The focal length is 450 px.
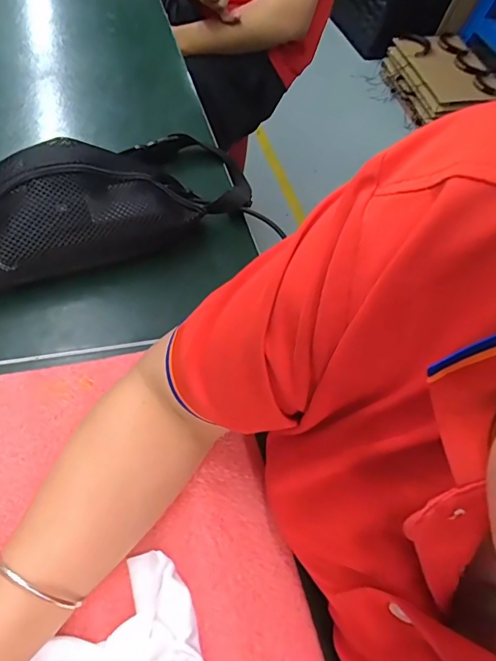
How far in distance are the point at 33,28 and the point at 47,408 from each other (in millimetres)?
1843

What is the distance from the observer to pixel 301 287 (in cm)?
21.4

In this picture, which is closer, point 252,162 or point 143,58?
point 143,58

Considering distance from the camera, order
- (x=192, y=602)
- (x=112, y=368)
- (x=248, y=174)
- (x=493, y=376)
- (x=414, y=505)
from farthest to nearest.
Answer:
1. (x=248, y=174)
2. (x=112, y=368)
3. (x=192, y=602)
4. (x=414, y=505)
5. (x=493, y=376)

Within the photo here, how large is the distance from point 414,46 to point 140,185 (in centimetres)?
217.1

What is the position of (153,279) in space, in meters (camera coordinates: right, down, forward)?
(-0.097, -0.051, 0.432)

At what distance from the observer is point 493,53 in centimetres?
215.4

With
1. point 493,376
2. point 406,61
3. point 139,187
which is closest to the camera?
point 493,376

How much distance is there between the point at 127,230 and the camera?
15.99 inches

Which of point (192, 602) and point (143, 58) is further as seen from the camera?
point (143, 58)

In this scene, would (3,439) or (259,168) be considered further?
(259,168)

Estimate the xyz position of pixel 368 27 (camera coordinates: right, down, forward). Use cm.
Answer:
(54.2, -142.7, 214.8)

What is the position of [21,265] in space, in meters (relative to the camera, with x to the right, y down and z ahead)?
(-0.210, -0.060, 0.382)

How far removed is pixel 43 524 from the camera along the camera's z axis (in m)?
0.263

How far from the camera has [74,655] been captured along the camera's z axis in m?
0.275

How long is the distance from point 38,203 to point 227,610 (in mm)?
349

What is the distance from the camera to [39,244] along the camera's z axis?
0.376m

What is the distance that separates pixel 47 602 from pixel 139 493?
0.079m

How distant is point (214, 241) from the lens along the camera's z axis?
0.488 m

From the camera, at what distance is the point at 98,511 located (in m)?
0.279

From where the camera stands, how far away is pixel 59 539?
0.263 meters

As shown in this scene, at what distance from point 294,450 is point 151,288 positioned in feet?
0.736

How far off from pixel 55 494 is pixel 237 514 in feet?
0.462
